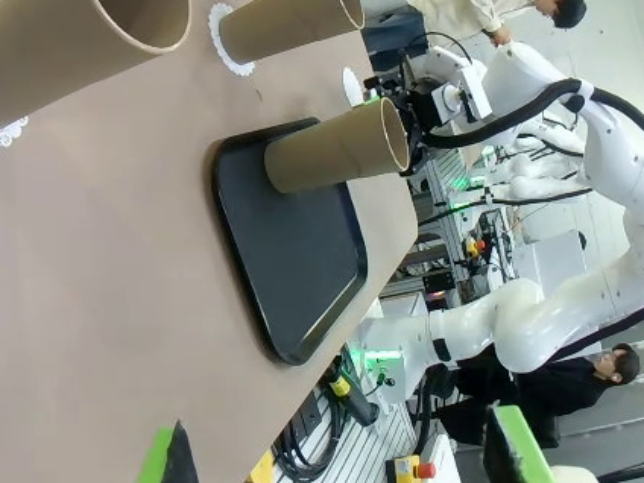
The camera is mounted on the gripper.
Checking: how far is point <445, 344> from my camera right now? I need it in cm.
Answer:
115.3 cm
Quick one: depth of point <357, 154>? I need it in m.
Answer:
0.597 m
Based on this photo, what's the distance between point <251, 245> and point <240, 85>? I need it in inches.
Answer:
8.6 in
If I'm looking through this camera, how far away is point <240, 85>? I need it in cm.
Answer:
68.1 cm
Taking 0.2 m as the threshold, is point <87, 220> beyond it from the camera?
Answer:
yes
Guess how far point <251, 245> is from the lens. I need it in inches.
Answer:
23.8 in
